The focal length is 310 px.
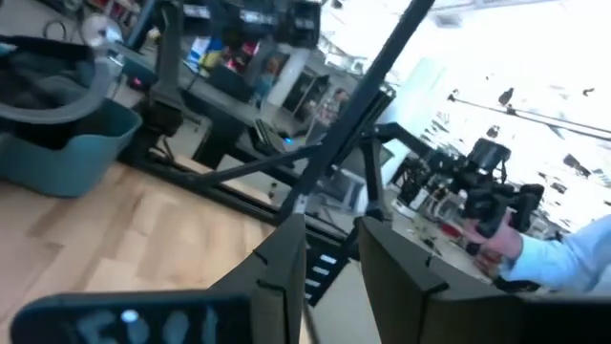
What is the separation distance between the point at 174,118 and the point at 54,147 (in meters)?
0.214

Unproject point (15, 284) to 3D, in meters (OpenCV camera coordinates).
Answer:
(-0.324, 0.121, 0.339)

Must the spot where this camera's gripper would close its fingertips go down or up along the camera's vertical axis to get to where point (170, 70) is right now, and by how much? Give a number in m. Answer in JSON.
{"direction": "up", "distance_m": 0.241}

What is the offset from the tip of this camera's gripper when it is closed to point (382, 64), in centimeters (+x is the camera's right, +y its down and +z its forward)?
(15.2, -26.1, 56.4)

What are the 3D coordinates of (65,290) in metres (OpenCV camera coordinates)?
(-0.289, 0.137, 0.364)

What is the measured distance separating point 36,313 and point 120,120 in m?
0.634

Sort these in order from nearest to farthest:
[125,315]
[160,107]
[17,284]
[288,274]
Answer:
1. [125,315]
2. [288,274]
3. [17,284]
4. [160,107]

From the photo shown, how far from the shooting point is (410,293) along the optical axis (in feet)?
0.222

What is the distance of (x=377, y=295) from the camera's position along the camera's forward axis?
88mm

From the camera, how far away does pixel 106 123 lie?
0.567 meters

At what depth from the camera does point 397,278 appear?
74 mm

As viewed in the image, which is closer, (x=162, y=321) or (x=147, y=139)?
(x=162, y=321)

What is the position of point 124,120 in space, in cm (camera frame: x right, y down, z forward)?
(-34.1, -10.1, 56.9)

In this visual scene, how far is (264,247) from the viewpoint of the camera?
0.077 m

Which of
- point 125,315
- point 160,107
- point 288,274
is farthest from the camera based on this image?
point 160,107

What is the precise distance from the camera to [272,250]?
7.6cm

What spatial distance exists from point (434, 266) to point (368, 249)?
27 mm

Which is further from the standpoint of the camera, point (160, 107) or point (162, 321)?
point (160, 107)

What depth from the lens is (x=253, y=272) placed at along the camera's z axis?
65 mm

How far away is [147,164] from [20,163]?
27.6 cm

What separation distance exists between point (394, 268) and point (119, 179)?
2.241 ft

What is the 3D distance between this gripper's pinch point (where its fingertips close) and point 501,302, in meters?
0.069

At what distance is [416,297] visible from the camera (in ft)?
0.214

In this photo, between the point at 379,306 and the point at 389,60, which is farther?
the point at 389,60

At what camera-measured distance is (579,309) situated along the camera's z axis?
0.037m

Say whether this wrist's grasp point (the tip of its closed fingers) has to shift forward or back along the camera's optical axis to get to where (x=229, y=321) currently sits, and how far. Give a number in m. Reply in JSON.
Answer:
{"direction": "back", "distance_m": 0.074}

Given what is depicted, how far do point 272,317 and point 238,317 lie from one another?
12mm
